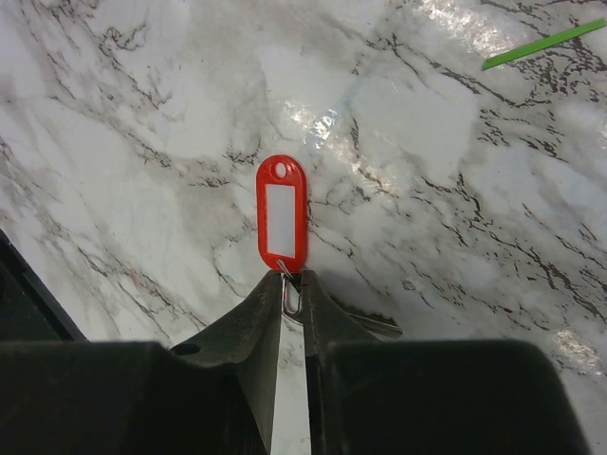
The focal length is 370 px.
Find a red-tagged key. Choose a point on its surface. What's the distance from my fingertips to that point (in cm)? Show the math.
Where the fingertips would meet: pixel (290, 278), depth ≈ 14.9 cm
Red-tagged key: pixel (281, 177), depth ≈ 14.8 cm
Ahead = object depth - fingertip depth = 14.8 - 14.9 = -0.1 cm
Right of the fingertips ≈ -0.4 cm
Down from the fingertips ≈ -4.0 cm
Straight-line distance = sqrt(ahead^2 + right^2 + down^2) = sqrt((-0.1)^2 + (-0.4)^2 + (-4.0)^2) = 4.0 cm
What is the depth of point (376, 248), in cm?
13.8
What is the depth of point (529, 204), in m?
0.11
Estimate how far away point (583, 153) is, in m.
0.10
